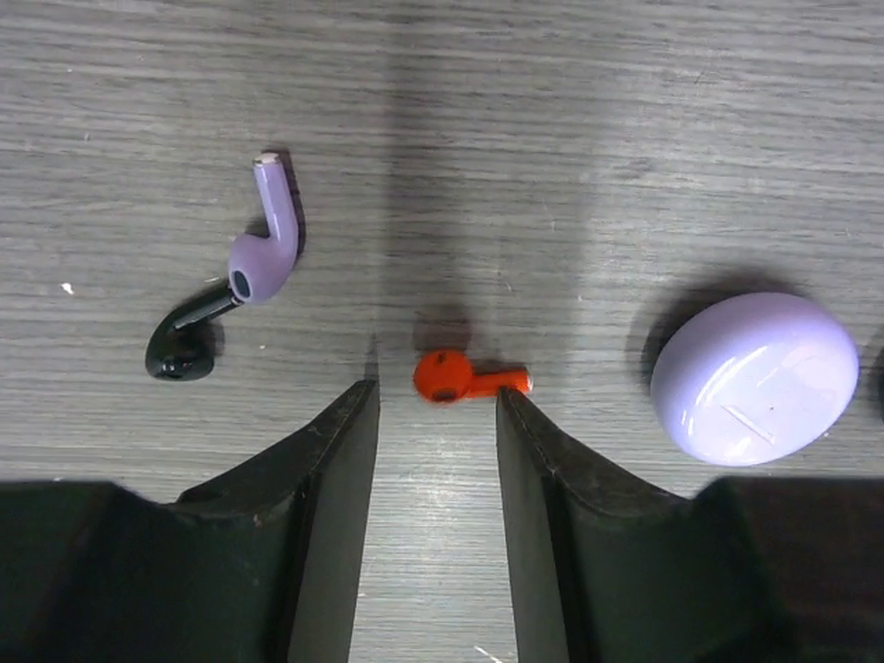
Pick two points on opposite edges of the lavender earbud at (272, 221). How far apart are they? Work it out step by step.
Physical span ≈ 2.9 cm
Endpoints: (251, 302), (285, 172)
Apparent span = √((285 - 251)² + (302 - 172)²) = 134 px
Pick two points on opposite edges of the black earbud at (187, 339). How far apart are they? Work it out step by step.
Physical span ≈ 2.5 cm
Endpoints: (170, 379), (208, 291)
Apparent span = √((208 - 170)² + (379 - 291)²) = 96 px
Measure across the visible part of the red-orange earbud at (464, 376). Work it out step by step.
Physical span ≈ 3.2 cm
Endpoints: (413, 376), (529, 376)
Apparent span = 529 - 413 = 116 px
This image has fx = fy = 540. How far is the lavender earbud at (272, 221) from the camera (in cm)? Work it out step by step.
Depth = focal length · physical span / apparent span = 540 · 2.9 / 134 = 11.7 cm
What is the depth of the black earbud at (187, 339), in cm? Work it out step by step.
Depth = focal length · physical span / apparent span = 540 · 2.5 / 96 = 14.1 cm
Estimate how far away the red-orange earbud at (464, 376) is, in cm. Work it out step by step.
Depth = focal length · physical span / apparent span = 540 · 3.2 / 116 = 14.9 cm
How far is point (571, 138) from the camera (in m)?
0.12
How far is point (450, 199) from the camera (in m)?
0.12
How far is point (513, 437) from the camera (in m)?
0.11
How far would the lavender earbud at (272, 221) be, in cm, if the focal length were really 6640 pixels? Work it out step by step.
Depth = focal length · physical span / apparent span = 6640 · 2.9 / 134 = 143.7 cm
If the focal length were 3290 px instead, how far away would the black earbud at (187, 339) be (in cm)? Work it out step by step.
Depth = focal length · physical span / apparent span = 3290 · 2.5 / 96 = 85.7 cm
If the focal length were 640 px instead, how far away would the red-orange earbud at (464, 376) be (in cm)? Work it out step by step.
Depth = focal length · physical span / apparent span = 640 · 3.2 / 116 = 17.7 cm
